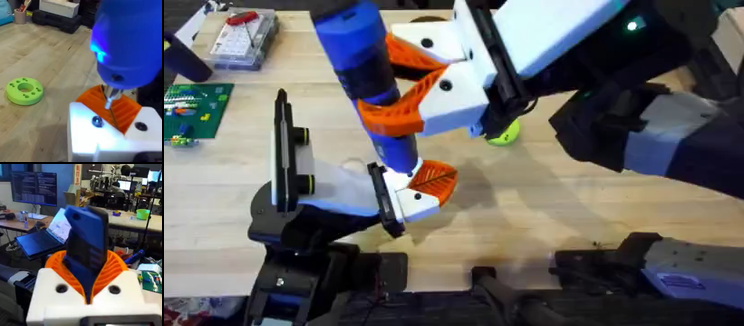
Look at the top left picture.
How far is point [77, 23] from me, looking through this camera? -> 86.2 centimetres
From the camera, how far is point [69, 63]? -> 58.2 centimetres
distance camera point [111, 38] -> 8.1 centimetres
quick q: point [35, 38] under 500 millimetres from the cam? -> no
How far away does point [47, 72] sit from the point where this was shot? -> 50.3 centimetres
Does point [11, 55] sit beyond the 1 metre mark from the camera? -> no
